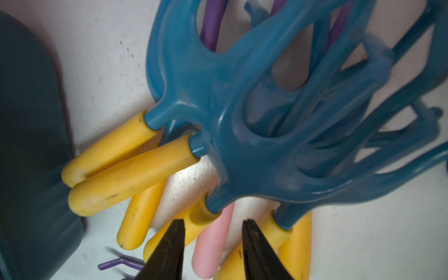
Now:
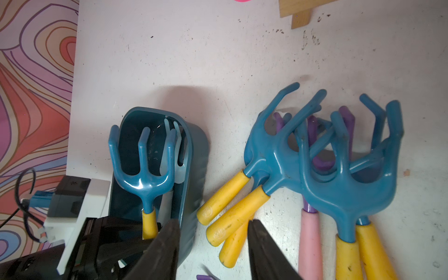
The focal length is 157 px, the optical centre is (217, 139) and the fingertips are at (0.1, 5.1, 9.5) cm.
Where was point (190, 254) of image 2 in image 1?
[86, 240]
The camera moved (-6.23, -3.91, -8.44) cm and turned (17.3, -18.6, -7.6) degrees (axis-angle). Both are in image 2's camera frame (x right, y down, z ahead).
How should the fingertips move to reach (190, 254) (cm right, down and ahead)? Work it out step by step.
In image 1: (86, 240)
Lens distortion: small
With the camera's turn undone = (86, 240) rotated by (-17.3, 18.6, 7.6) degrees = (123, 272)
Shift in x = 123 - 190 = -67 px
Pixels from centre = 123 - 217 = -94 px
Depth = (focal length * move right - pixels from centre * move ahead) / shift = (157 * (-6.23) - (-94) * (-8.44)) / (-67) = (-978.11 - 793.36) / (-67) = -1771.47 / (-67) = 26.4 cm
Right of the camera ~ -4.5 cm
Down from the camera ~ 18.1 cm
From the fingertips = (right, down, depth) - fingertips = (-4.5, 18.1, 26.4) - (0.1, 5.1, 9.5) = (-4.6, 13.0, 16.9) cm
Between the fingers? no
